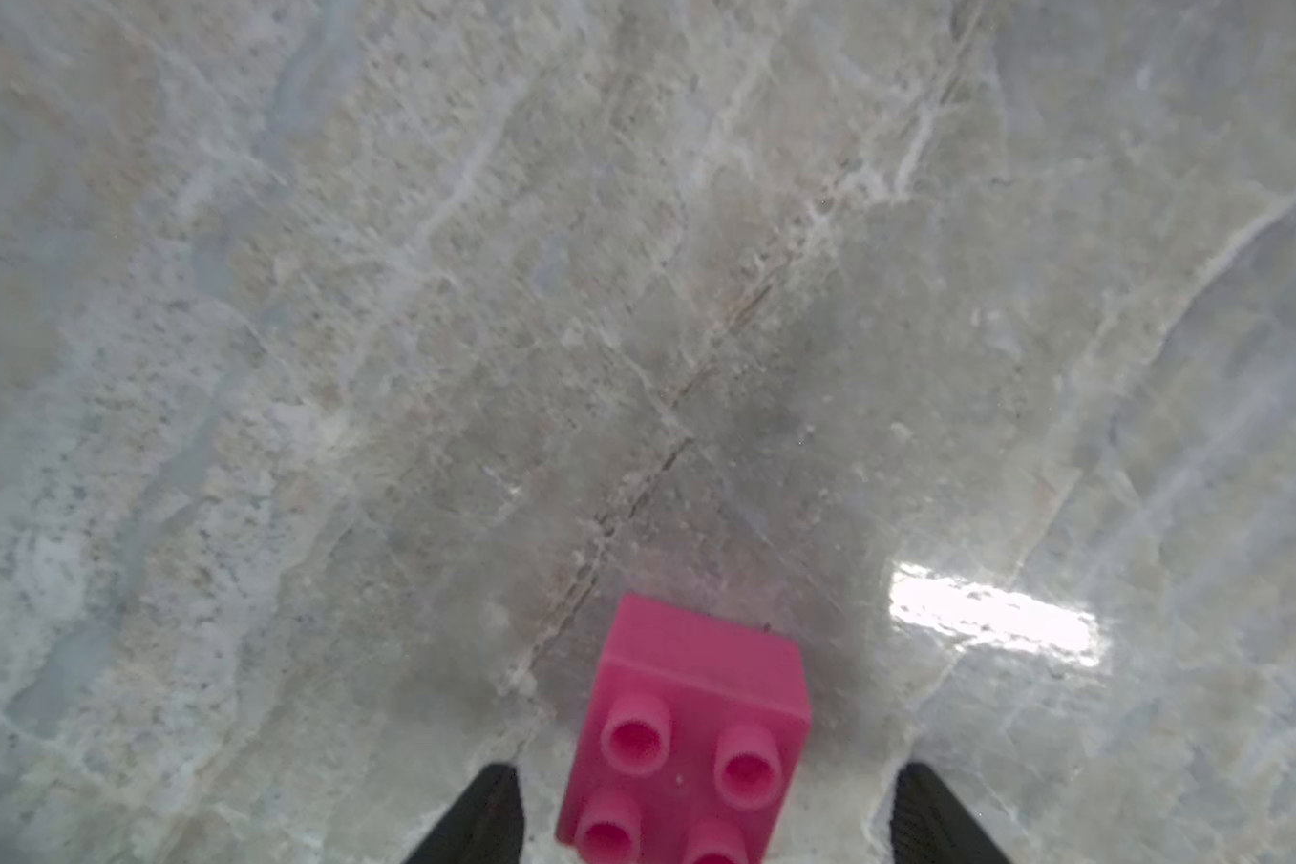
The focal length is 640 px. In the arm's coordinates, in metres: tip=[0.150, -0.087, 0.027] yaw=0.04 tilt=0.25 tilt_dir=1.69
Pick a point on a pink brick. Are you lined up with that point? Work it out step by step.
Pink brick: pixel (699, 706)
Where the gripper would land: (709, 788)
Offset right in the image ~ -0.001 m
Offset up in the image ~ 0.016 m
Image right, in the arm's axes = (cos(yaw), sin(yaw)) = (cos(0.04), sin(0.04)) = (0.999, 0.040)
Image up, in the arm's axes = (-sin(yaw), cos(yaw)) = (-0.040, 0.999)
Move = offset right * image right + offset up * image up = -0.001 * (0.999, 0.040) + 0.016 * (-0.040, 0.999) = (-0.002, 0.016) m
Goal = tip + move = (0.150, -0.087) + (-0.002, 0.016) = (0.148, -0.071) m
Length of the move = sqrt((-0.002)**2 + 0.016**2) = 0.016 m
Lined up (within 0.02 m)? 0.016 < 0.02, so yes
